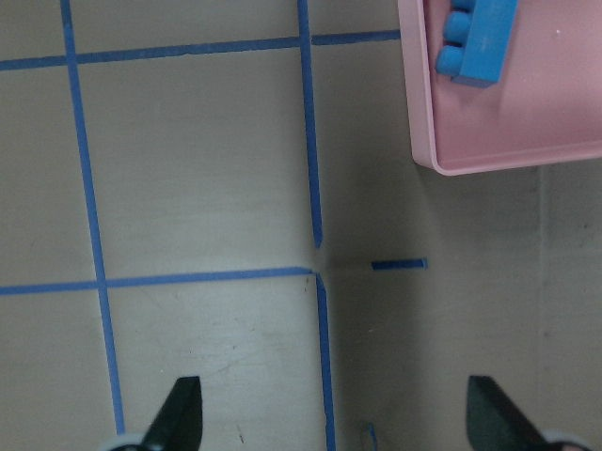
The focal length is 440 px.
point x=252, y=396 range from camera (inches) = 19.4
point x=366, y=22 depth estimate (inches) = 17.3
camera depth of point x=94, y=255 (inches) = 18.6
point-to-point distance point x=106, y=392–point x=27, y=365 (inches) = 3.7
